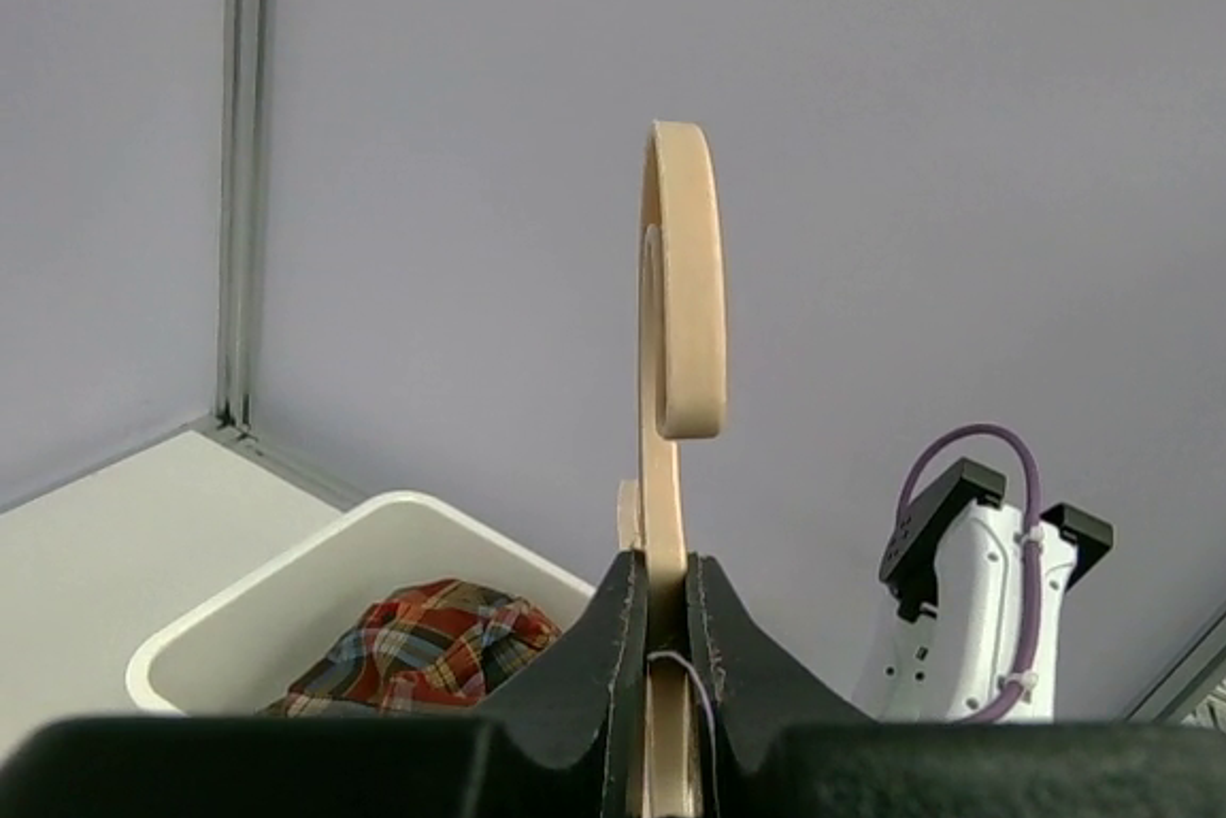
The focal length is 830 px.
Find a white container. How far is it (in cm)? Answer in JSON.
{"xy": [279, 601], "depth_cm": 60.1}
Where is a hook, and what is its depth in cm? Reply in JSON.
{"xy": [682, 271], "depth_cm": 10.0}
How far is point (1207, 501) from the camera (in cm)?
65.1
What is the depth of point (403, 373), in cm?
89.1
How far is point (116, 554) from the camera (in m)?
0.76
